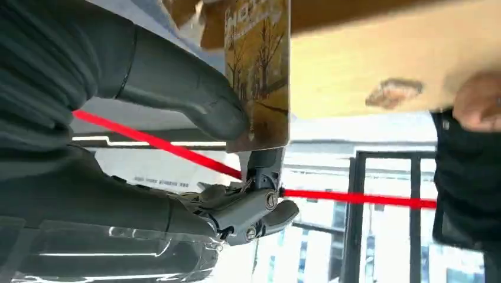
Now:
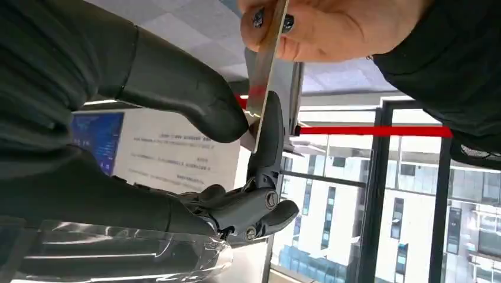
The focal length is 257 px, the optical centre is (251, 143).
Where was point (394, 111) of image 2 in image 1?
[367, 159]
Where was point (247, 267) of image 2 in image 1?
out of view
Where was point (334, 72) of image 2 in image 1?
[312, 125]
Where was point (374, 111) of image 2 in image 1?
[349, 160]
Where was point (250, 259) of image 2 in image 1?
out of view
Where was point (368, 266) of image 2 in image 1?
out of view
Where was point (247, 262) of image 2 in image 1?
out of view
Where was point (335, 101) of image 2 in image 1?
[312, 149]
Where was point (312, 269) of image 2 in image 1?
out of view
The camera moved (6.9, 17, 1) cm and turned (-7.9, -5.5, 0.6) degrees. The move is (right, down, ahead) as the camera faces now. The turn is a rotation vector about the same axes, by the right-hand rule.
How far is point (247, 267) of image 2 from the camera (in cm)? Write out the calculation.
In image 1: out of view, so can't triangulate
Estimated depth: about 383.4 cm
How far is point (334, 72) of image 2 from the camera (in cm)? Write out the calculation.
In image 1: (312, 125)
Lens distortion: small
Without the rotation = (312, 125) rotated by (7.9, 5.5, -0.6) degrees = (340, 87)
Shift in y = 87 - 72 = 15 px
Pixels from centre = 87 - 143 = -56 px
Depth = (focal length * move down - pixels from centre * move ahead) / shift = (257 * 17 - (-56) * 1) / 15 = (4369 - (-56)) / 15 = 4425 / 15 = 295.0 cm
